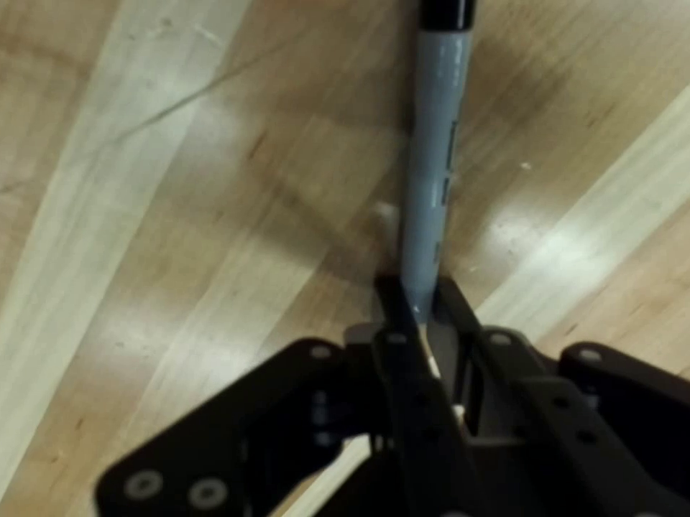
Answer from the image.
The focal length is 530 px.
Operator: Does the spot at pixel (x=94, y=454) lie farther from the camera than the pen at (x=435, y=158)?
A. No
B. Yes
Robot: B.
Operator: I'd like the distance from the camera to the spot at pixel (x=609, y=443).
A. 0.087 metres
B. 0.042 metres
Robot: A.
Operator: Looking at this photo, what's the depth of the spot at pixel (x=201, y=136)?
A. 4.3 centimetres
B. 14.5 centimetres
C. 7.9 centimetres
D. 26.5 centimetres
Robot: B.
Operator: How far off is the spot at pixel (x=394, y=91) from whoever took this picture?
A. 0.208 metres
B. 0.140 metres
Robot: B.
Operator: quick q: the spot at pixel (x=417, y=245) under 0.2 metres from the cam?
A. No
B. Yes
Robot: B.
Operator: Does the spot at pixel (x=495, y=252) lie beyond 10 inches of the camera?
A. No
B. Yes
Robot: A.
